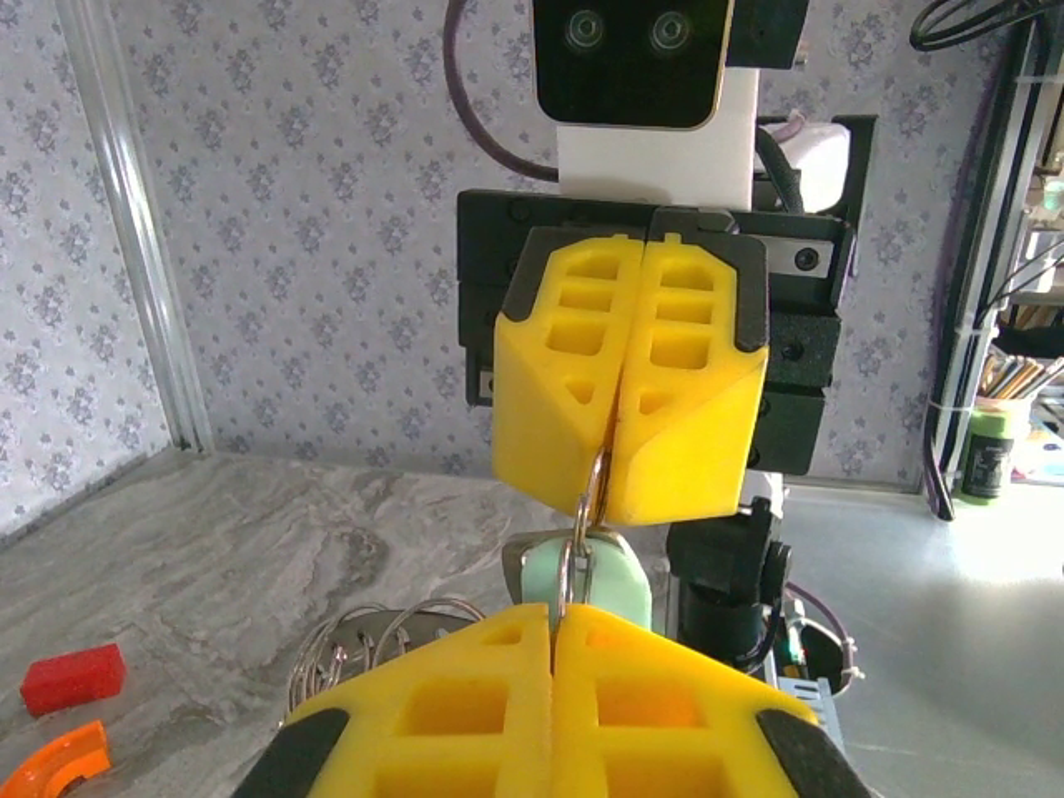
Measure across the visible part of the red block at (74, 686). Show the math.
Actual size ≈ 4.0 cm
Endpoints: (66, 655), (80, 704)
Size in the image = √((80 − 66)² + (704 − 655)²) = 51 px
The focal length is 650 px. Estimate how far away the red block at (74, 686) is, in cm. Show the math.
Distance from the camera = focal length × actual size ÷ size in the image = 650 × 4.0 ÷ 51 = 51.0 cm
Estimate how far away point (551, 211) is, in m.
0.17
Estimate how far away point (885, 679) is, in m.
0.52
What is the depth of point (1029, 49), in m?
0.58
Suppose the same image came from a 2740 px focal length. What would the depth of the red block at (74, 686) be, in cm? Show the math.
Distance from the camera = focal length × actual size ÷ size in the image = 2740 × 4.0 ÷ 51 = 214.9 cm
